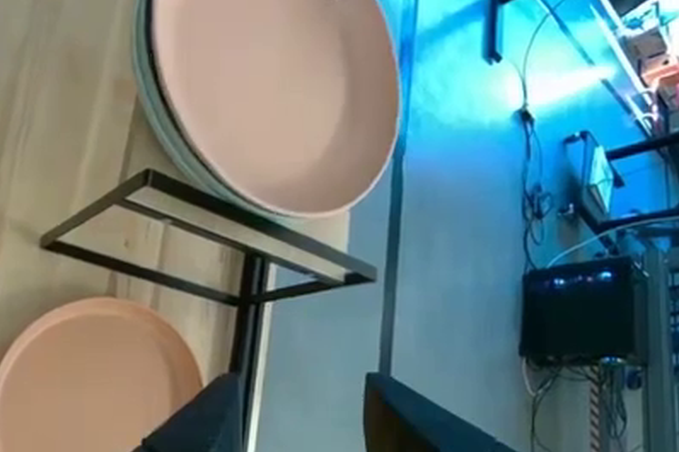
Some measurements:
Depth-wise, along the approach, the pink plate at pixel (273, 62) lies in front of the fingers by 31.9 cm.
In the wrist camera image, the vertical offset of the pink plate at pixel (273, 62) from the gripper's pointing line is 7.7 cm up.
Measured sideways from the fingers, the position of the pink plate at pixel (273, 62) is 0.2 cm left.
